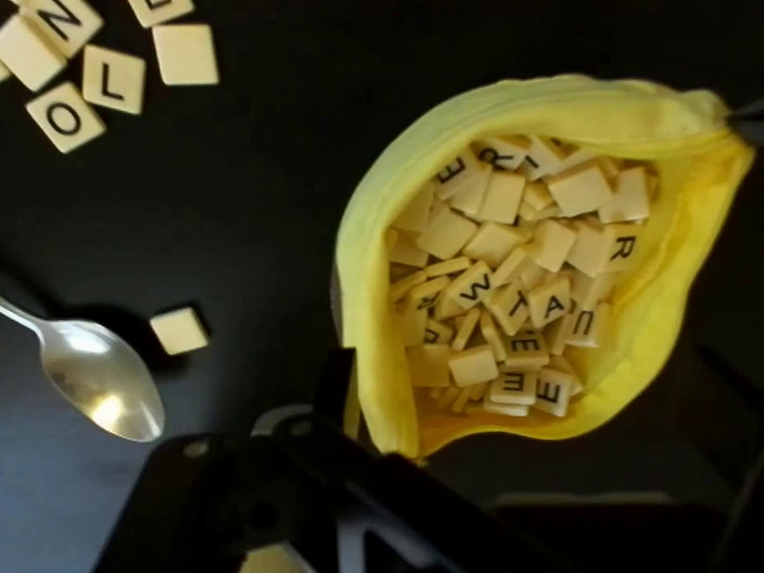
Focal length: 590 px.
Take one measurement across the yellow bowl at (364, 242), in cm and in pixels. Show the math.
Physical span ≈ 13.1 cm
Edges: (334, 283), (710, 252)
Span in the image = √((710 - 334)² + (283 - 252)²) = 377 px
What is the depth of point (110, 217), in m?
0.23
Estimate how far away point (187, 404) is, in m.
0.28
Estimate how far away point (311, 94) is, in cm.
21.3
